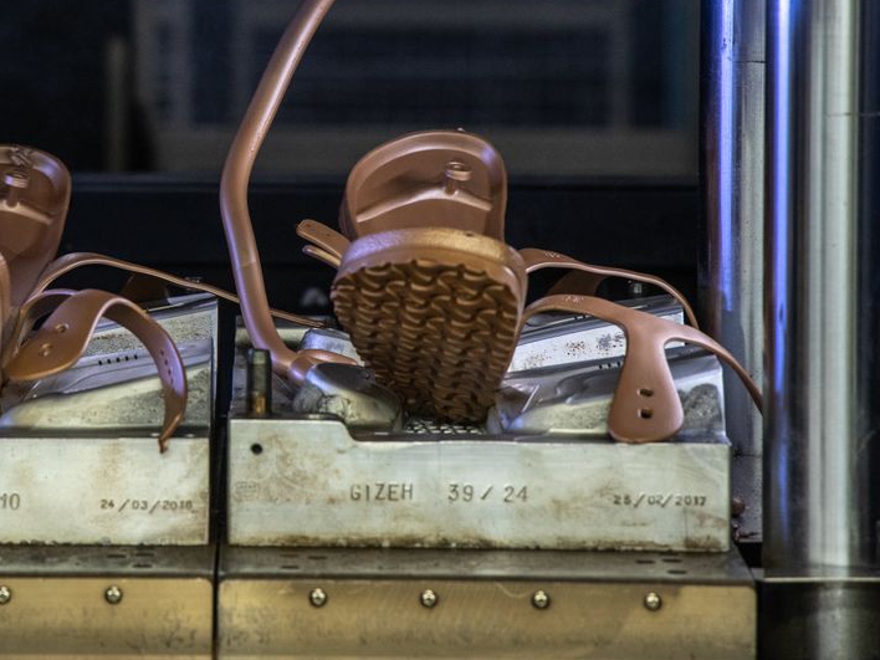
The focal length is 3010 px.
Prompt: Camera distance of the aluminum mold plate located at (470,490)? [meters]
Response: Somewhere near 1.382 m.

